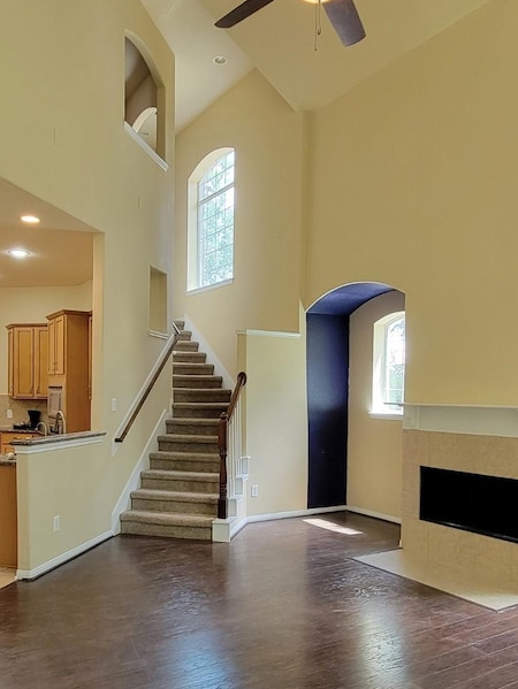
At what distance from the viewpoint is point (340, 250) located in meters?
6.19

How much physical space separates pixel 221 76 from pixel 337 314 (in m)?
4.03

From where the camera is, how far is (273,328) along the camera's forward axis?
23.2ft

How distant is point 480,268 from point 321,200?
241cm

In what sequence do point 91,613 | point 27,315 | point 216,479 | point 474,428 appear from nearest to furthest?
point 91,613, point 474,428, point 216,479, point 27,315

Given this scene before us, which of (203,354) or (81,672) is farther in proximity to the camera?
(203,354)

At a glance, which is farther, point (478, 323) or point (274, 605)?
point (478, 323)

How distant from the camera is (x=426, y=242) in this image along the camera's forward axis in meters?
5.21

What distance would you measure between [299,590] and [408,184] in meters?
4.00

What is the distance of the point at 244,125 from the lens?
26.3 ft

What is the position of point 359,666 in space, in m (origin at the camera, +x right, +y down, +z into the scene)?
(0.57, 1.82, 2.80)

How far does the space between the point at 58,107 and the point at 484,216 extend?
3730 mm

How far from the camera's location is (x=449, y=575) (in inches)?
176

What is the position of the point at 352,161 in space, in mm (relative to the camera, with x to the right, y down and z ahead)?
(1046, -2035, 6123)

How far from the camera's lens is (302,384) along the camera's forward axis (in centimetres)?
664

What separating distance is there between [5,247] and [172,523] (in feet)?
11.6

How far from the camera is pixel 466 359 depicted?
15.7 feet

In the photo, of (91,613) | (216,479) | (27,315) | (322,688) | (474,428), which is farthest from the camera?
(27,315)

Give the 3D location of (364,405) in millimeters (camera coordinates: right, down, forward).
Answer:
(1376, 817, 6831)

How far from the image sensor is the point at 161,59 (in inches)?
269

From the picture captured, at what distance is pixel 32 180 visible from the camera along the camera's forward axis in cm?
410

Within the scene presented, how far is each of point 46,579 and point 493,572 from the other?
12.4 feet

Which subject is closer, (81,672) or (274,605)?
(81,672)
